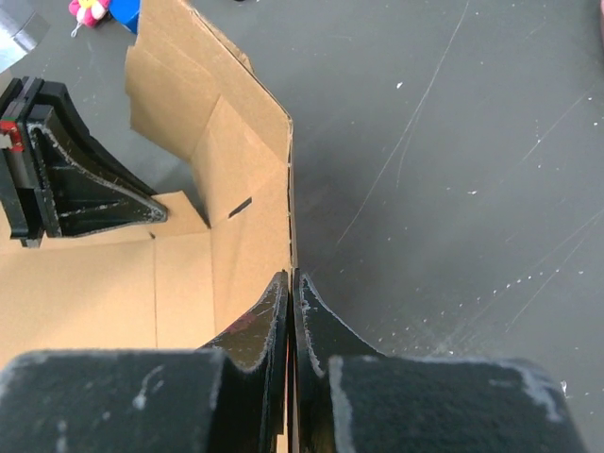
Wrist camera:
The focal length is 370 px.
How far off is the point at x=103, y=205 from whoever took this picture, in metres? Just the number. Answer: 0.278
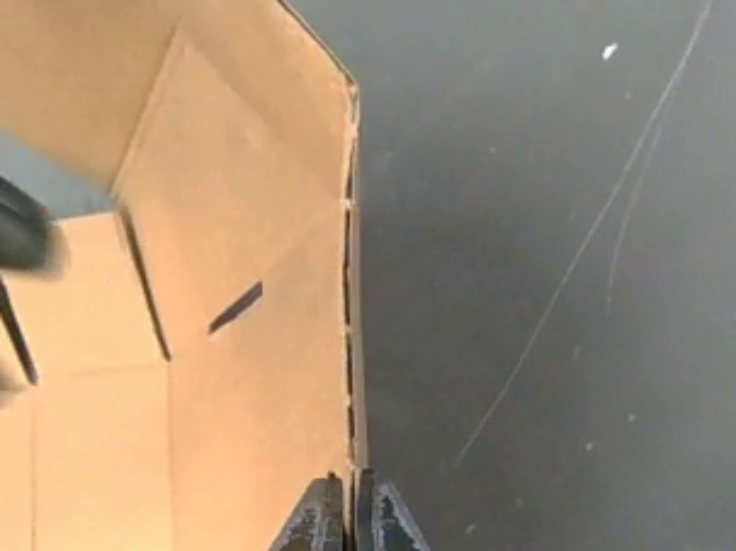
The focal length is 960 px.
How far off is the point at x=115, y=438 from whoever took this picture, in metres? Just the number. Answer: 0.346
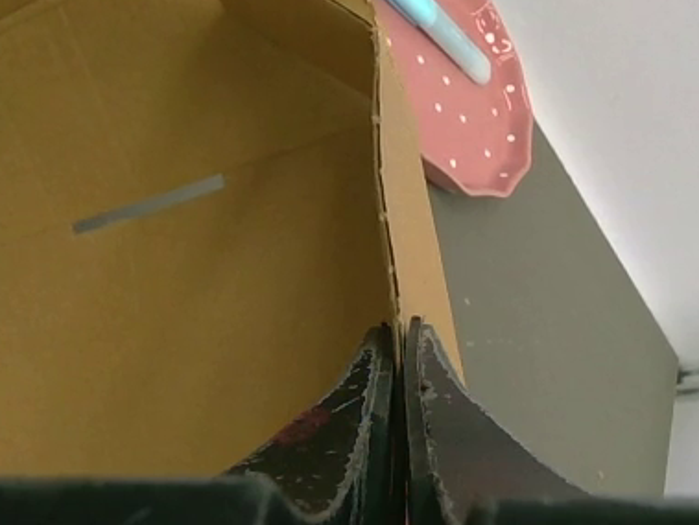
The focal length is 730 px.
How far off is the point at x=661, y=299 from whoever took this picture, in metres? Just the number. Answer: 0.736
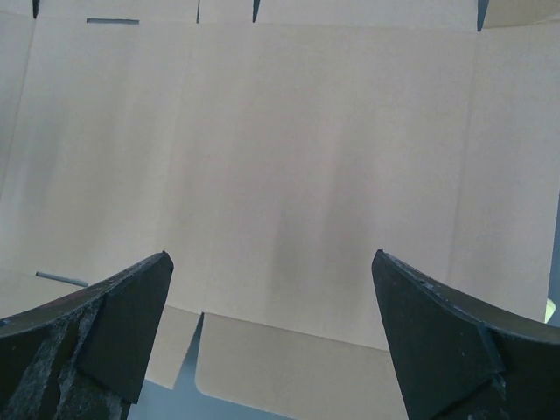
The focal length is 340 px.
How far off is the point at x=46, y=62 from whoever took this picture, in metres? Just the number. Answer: 0.348
